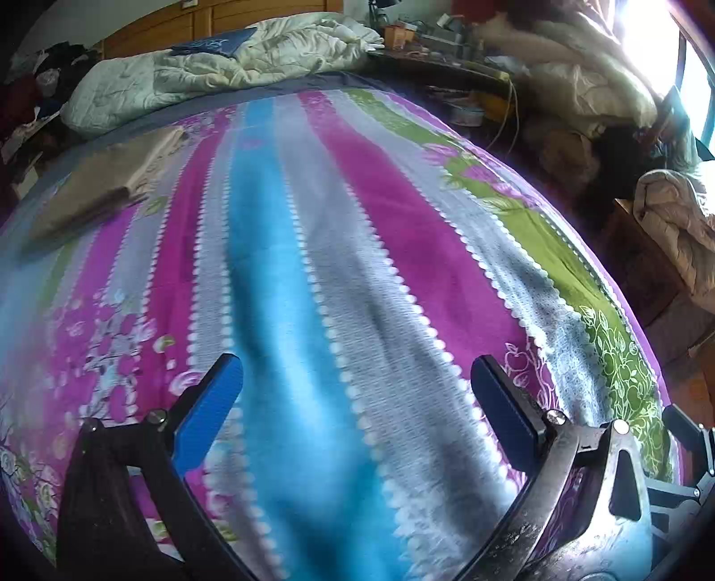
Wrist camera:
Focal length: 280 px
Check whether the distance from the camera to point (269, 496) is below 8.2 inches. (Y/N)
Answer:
Y
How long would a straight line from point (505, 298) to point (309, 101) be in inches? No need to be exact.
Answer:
about 22 inches
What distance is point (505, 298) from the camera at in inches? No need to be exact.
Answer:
about 7 inches
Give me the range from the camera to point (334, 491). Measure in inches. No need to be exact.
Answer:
about 4 inches
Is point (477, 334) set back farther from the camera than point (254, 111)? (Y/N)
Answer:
N
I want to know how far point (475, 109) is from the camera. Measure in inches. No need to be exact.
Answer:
about 35 inches
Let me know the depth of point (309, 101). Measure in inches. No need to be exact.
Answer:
about 20 inches
